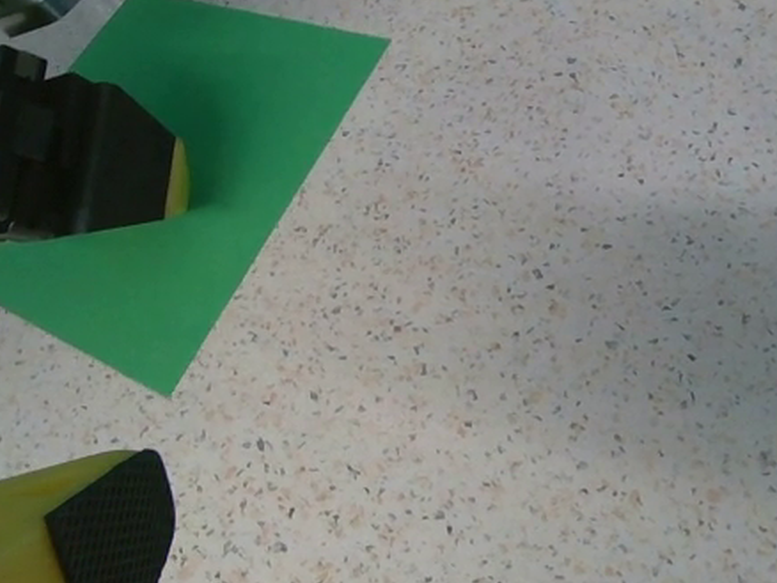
Query: Along the gripper's pointing direction, how far is the fingertip plane from the green sheet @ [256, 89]?
Result: 28.3 cm
Query: Compared with the jaws, is the green sheet on the left or the right?
Result: Left
